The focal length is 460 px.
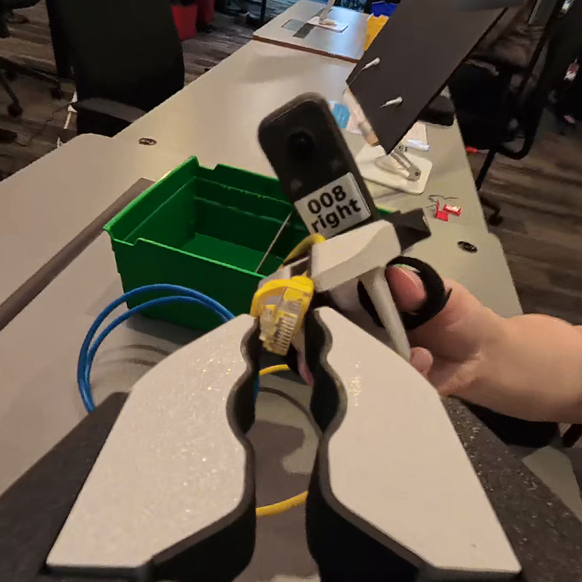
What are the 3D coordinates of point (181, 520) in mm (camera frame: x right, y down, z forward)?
(-17, 35, 65)

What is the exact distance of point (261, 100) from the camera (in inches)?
50.91

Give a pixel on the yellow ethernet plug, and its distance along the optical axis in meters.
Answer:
(282, 310), 0.130 meters

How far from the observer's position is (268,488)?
14.08 inches

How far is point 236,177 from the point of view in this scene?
23.65 inches

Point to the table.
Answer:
[41, 442]

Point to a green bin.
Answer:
(199, 240)

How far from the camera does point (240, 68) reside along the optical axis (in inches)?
59.38

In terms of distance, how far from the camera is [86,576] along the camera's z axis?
0.06 m

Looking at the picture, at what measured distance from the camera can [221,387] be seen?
0.09 meters

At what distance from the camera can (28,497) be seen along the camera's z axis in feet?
0.22

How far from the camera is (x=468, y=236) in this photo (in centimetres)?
80.1

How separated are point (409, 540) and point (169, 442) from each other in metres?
0.04

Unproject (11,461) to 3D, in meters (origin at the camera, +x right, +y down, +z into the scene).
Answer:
(-0.216, 0.134, 0.337)

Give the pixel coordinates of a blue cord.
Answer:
[105,327]
